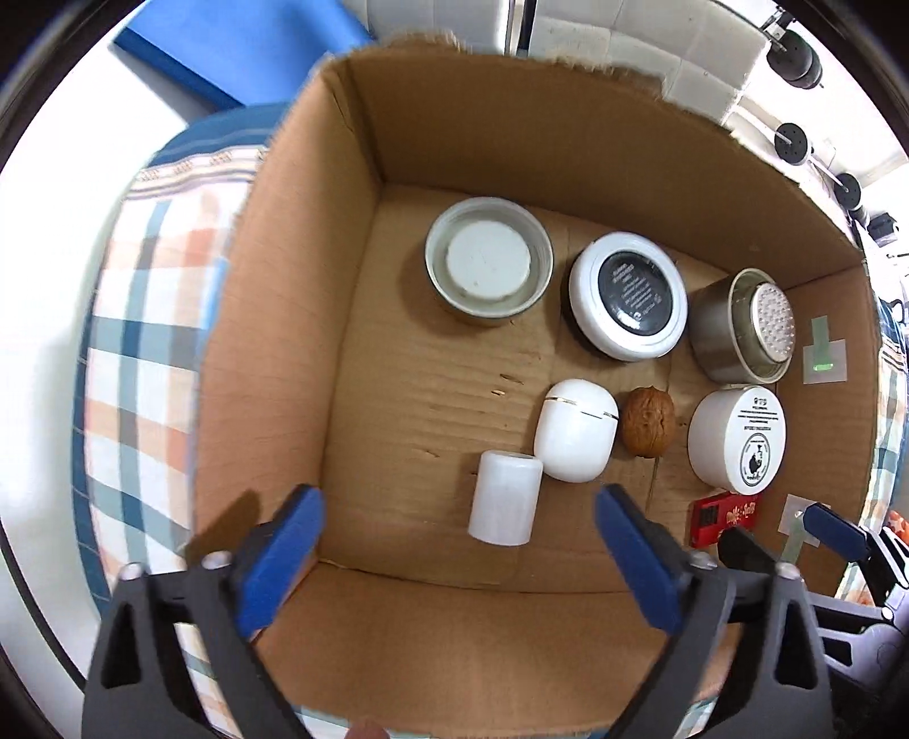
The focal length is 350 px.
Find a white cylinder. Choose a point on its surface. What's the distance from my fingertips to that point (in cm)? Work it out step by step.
Where the fingertips would meet: pixel (455, 477), depth ≈ 13.1 cm
White cylinder: pixel (504, 498), depth ≈ 15.9 cm
Forward = object depth − fingertip depth = 15.9 − 13.1 = 2.8 cm
Right of the fingertips ≈ 2.3 cm
Down from the fingertips ≈ 1.8 cm
Total distance = √(forward² + right² + down²) = √(2.8² + 2.3² + 1.8²) = 4.0 cm
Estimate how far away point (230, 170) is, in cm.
19.2
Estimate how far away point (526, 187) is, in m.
0.176
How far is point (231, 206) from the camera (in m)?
0.191
